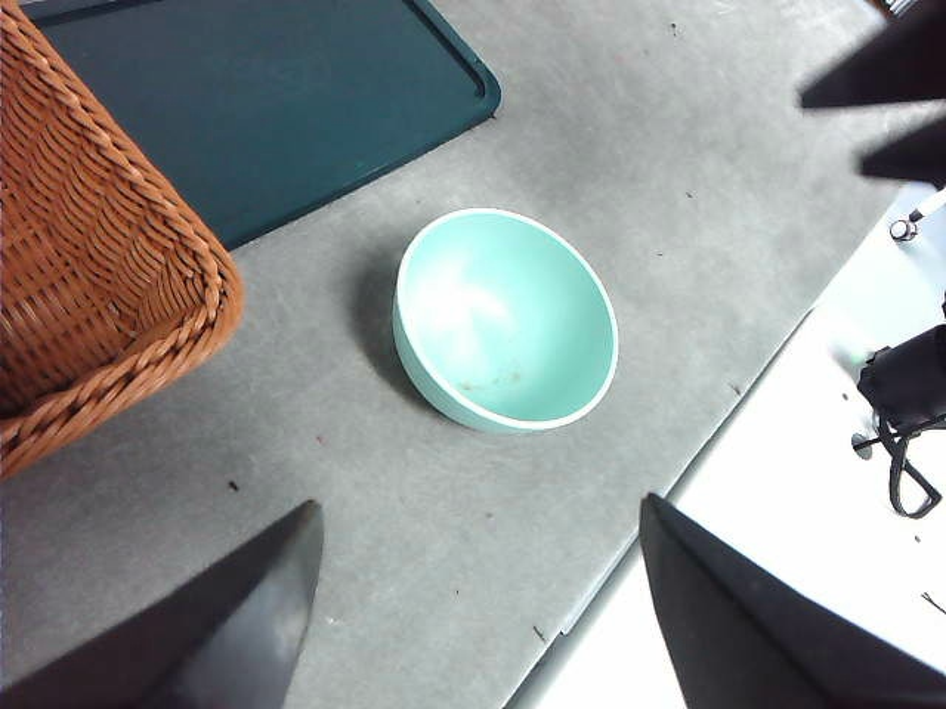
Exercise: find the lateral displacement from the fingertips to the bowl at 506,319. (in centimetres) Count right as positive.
1.2
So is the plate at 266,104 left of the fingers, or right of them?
left
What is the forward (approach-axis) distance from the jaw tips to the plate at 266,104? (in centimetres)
30.6
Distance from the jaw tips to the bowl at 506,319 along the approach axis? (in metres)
0.272
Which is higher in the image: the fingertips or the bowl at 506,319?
the bowl at 506,319
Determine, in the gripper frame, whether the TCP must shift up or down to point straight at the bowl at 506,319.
down
